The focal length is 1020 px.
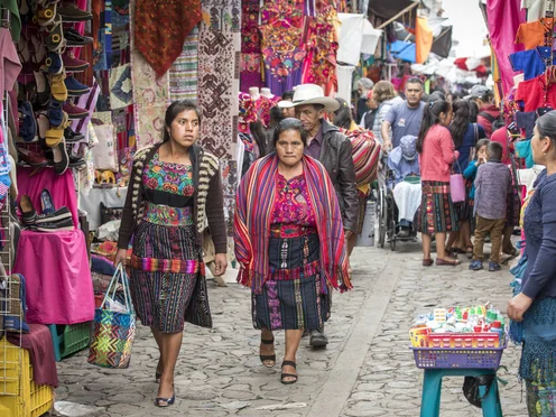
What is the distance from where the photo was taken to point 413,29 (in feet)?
105

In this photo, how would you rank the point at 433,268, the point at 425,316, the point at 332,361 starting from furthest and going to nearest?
the point at 433,268, the point at 332,361, the point at 425,316

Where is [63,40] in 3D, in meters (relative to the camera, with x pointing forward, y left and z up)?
(6.60, 1.38, 1.07)

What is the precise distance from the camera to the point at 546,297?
15.7ft

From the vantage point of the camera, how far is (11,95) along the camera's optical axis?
243 inches

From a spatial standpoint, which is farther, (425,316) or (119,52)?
(119,52)

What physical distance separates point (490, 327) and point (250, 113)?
6779 mm

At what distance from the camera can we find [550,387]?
15.6 ft

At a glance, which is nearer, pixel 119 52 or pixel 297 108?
pixel 297 108

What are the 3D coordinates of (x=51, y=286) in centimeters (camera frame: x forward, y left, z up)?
(665, 147, -50)

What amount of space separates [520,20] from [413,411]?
591 cm

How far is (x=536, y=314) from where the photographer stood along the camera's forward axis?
15.8ft

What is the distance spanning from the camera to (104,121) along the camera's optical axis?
9.63 meters

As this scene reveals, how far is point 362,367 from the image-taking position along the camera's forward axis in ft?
24.3

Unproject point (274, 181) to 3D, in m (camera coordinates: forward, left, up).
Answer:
(6.93, 0.03, 0.19)

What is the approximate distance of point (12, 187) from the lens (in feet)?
19.4

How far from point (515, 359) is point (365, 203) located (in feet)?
13.8

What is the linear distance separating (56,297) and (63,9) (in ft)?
6.14

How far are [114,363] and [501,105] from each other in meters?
6.49

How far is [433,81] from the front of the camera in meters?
39.7

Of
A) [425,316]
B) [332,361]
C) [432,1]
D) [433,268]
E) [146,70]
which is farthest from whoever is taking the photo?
[432,1]

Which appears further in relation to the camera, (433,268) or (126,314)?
(433,268)

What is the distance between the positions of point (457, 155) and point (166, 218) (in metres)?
6.92
